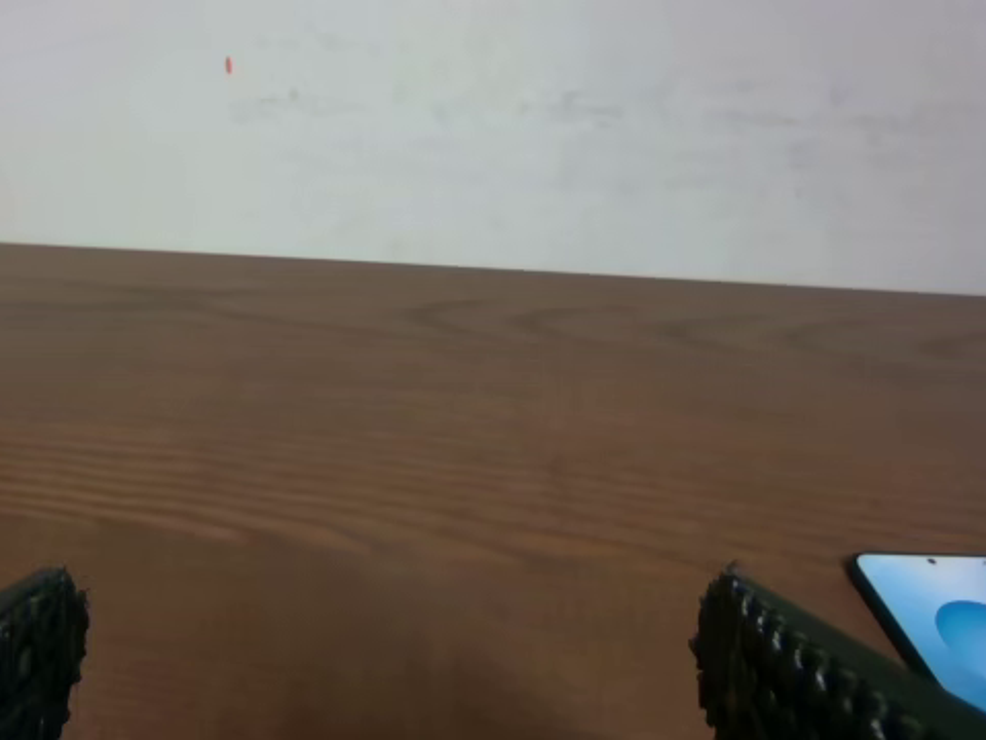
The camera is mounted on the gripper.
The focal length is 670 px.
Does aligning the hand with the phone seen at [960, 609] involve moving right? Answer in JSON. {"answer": true}
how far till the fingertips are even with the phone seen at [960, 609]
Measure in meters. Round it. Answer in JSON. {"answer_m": 0.14}
